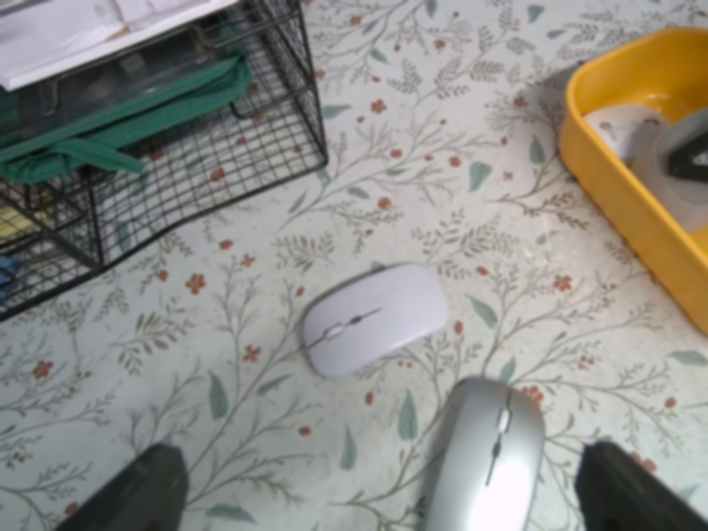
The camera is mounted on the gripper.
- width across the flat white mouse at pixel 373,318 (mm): 58
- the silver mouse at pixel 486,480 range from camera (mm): 254
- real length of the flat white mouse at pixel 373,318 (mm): 111
